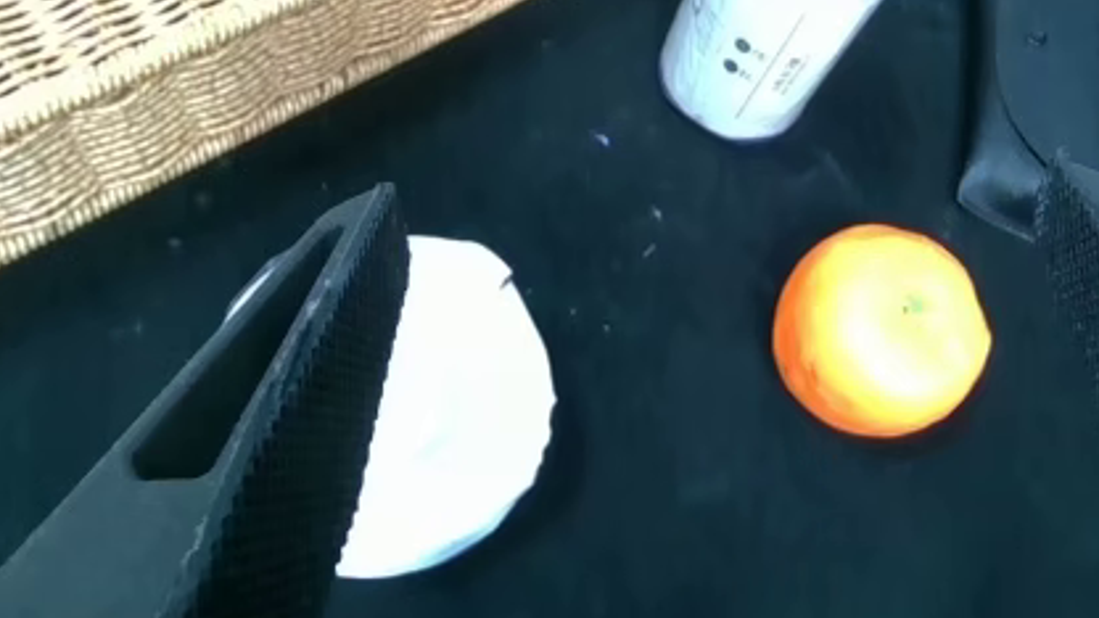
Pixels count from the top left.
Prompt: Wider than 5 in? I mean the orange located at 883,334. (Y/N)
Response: N

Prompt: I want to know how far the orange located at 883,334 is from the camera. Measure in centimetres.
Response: About 28.4 cm

